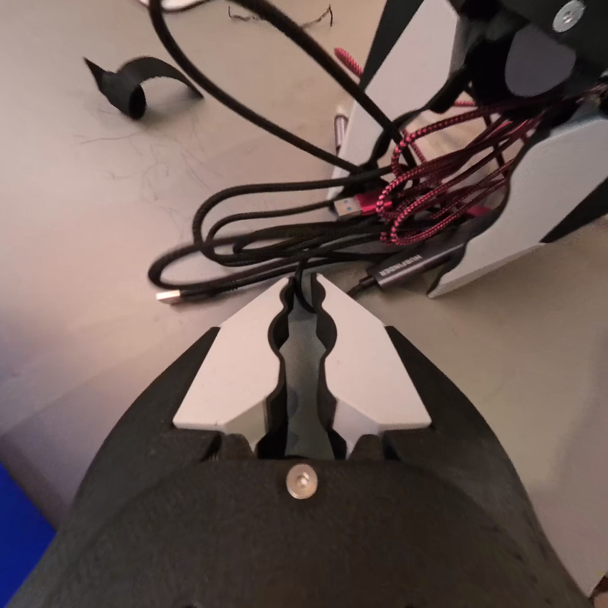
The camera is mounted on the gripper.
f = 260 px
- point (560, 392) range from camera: 15.6 centimetres.
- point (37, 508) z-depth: 12.6 centimetres.
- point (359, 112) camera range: 12.0 centimetres.
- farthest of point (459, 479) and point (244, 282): Point (244, 282).
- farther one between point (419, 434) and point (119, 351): Point (119, 351).
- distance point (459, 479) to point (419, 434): 1.1 centimetres.
